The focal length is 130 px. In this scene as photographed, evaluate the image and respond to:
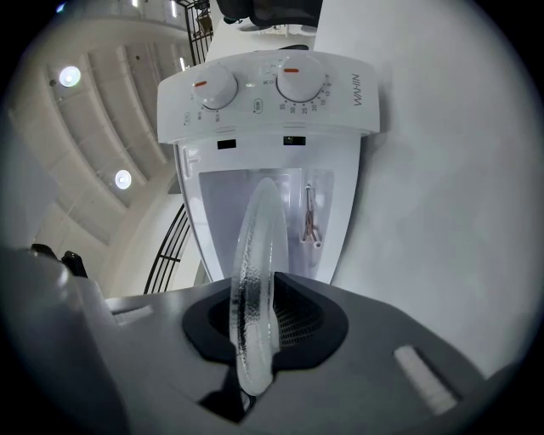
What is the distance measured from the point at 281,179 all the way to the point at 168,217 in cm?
331.1

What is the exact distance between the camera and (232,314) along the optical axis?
7.1 centimetres

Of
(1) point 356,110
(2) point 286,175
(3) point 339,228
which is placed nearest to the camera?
(1) point 356,110

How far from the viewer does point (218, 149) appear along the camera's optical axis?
13.5 cm

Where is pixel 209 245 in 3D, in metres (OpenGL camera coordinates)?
(-0.104, -0.049, -0.194)

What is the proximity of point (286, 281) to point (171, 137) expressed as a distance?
6.95 inches

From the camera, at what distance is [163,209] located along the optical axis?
264.0 centimetres

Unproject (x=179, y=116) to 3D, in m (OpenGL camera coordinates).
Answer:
(-0.094, 0.099, -0.093)

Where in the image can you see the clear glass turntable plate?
(255, 281)

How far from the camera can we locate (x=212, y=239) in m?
0.189

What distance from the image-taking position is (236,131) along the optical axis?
12.1 centimetres

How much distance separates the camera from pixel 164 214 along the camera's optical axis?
257.1cm

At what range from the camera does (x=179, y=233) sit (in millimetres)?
2373

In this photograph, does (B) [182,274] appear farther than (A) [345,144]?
Yes

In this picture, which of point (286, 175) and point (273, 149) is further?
point (286, 175)

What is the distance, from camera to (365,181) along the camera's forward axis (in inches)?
5.74

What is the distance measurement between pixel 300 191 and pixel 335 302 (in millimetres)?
368

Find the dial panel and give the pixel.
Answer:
(272, 94)

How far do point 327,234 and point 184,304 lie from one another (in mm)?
175
